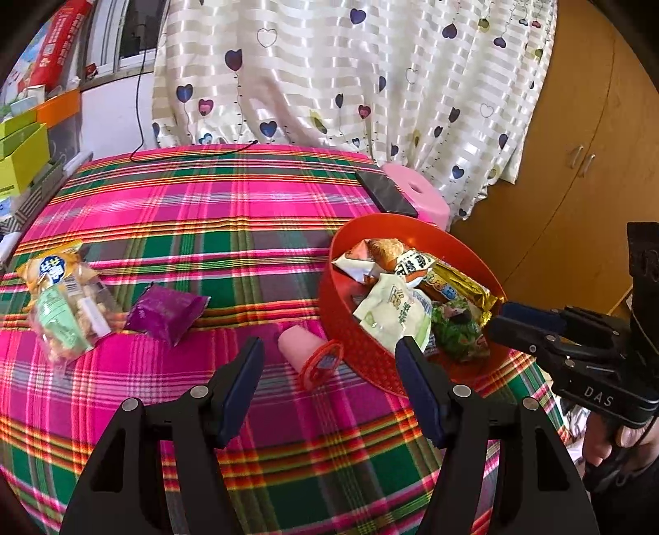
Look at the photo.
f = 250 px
Q: What's the z-distance of the red bowl @ 342,313 from the camera?
(a) 9 centimeters (b) 19 centimeters
A: (b) 19 centimeters
Q: How far away does the black phone @ 385,194 sit from the point where this was shot?
(a) 28 centimeters (b) 46 centimeters
A: (b) 46 centimeters
Q: camera to the pink roll @ 299,346 distance pls
(a) 18 centimeters (b) 37 centimeters
A: (a) 18 centimeters
Q: What's the distance to the gold bar @ 466,284 from the camera position?
(a) 64 centimeters (b) 41 centimeters (c) 27 centimeters (d) 100 centimeters
A: (c) 27 centimeters
Q: what is the distance from camera to the plaid-covered bench @ 206,214 minus the distance to the purple packet @ 165,313
(a) 9 centimeters (b) 6 centimeters (c) 14 centimeters
A: (c) 14 centimeters
Q: Can you tell if the pale green packet @ 391,313 is closer to the camera than point 358,284?
(a) Yes (b) No
A: (a) Yes
Q: Give the depth of point 287,278 relative to the camera.
(a) 27 centimeters (b) 12 centimeters
A: (a) 27 centimeters
Q: Along the optical axis, what's the offset from point 175,355 to point 259,275?
(a) 8 centimeters (b) 18 centimeters (c) 38 centimeters
A: (a) 8 centimeters
